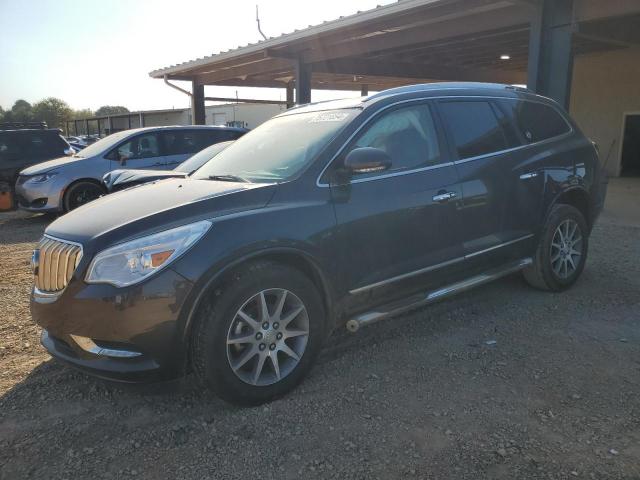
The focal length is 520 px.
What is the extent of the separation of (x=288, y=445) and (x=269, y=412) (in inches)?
13.0

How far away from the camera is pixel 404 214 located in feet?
11.8

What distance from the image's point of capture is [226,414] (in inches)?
120

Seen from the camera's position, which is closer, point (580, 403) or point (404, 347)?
point (580, 403)

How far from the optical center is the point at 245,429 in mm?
2898

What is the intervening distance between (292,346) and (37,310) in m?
1.51

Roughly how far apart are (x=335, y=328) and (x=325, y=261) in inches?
20.9

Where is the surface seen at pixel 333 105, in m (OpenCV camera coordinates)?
(0.10, -1.01, 3.93)

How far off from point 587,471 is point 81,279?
2.73m

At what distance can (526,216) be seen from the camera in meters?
4.51

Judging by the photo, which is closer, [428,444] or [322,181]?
[428,444]

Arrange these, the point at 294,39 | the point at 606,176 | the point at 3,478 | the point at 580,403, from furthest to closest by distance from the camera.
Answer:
the point at 294,39 → the point at 606,176 → the point at 580,403 → the point at 3,478

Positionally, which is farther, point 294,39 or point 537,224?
point 294,39

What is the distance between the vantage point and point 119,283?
271cm

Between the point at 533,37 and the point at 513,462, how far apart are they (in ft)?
27.2

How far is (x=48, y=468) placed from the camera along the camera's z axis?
2.61 metres

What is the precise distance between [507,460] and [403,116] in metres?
2.37

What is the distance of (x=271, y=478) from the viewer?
2512 mm

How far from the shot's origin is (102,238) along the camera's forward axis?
9.27 feet

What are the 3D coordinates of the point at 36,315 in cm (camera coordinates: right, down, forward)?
(-167, 44, 306)

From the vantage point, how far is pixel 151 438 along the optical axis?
2850mm

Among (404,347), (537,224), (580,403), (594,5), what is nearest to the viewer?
(580,403)

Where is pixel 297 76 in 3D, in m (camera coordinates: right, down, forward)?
(-0.61, -4.44, 14.13)
